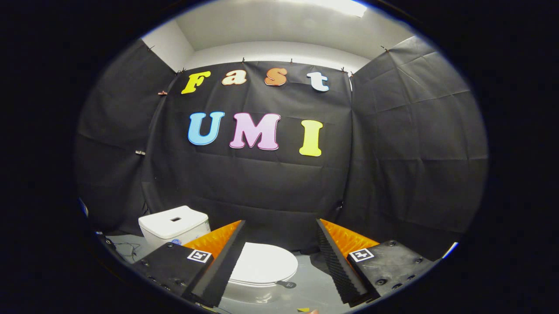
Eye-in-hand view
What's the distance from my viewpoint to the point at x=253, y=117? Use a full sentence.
The camera sees the point at x=253, y=117 at a depth of 106.1 cm.
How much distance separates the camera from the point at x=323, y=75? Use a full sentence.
The estimated depth of the point at x=323, y=75 from the camera is 112.5 cm.
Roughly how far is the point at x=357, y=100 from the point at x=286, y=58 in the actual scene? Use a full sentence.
The direct distance between the point at x=357, y=100 and the point at x=286, y=58 works out to 89.8 cm.
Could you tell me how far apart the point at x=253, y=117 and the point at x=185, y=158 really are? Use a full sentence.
The real-world distance between the point at x=253, y=117 and the point at x=185, y=158 is approximately 72.0 cm.
